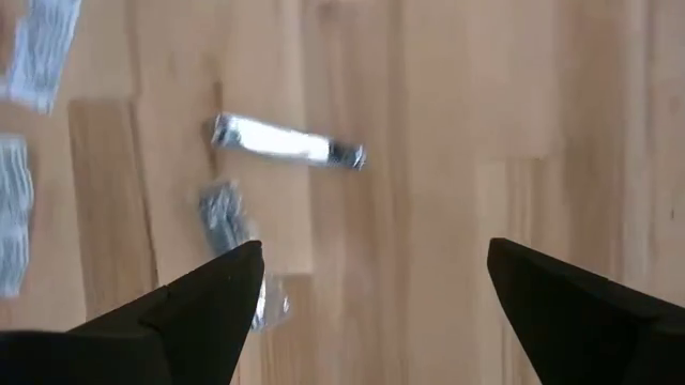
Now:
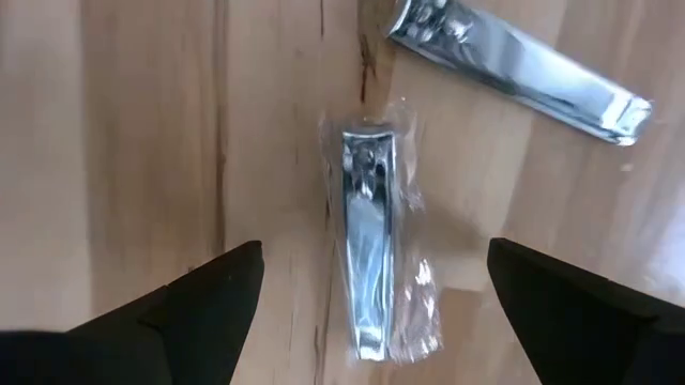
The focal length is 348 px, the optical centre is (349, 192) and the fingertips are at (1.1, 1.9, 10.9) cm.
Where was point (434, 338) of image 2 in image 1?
[288, 308]
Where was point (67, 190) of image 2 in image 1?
[71, 253]
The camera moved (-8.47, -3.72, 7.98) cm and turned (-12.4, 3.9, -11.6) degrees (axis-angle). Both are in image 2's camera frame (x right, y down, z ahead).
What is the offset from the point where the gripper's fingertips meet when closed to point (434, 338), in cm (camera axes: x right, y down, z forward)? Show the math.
Same point in image 1: (288, 308)
Lens distortion: small
Corrected for the turn = (288, 308) rotated by (12.4, -3.9, 11.6) degrees = (252, 214)
Shift in x = 252 - 434 = -182 px
Pixels from centre = 252 - 349 = -97 px
Depth = (focal length * move right - pixels from centre * move ahead) / shift = (348 * (-8.47) - (-97) * 7.98) / (-182) = (-2947.56 - (-774.06)) / (-182) = -2173.5 / (-182) = 11.9 cm
Right of the camera = (x - centre x) * depth / focal length = (434 - 349) * 11.9 / 348 = 2.9 cm
Down from the camera = (y - centre y) * depth / focal length = (338 - 192) * 11.9 / 348 = 5.0 cm
From the fingertips = (right, down, depth) - fingertips = (2.9, 5.0, 11.9) - (1.1, 1.9, 10.9) = (1.8, 3.1, 1.0) cm
Between the fingers? no
